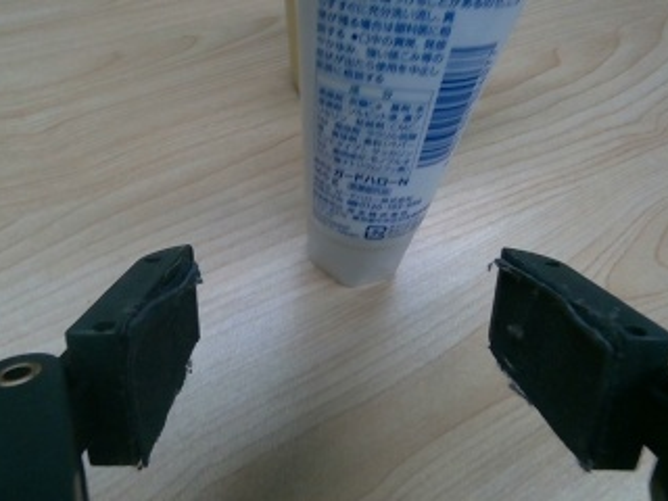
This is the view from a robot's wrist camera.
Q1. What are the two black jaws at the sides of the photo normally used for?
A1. They are used to grip and hold objects.

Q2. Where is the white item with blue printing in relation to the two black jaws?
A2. Ahead of the gap between them

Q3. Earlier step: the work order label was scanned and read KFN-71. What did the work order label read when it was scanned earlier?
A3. KFN-71

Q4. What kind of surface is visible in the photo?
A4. It is a light surface with a wood grain pattern.

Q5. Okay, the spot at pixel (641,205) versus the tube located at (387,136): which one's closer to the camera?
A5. The tube located at (387,136).

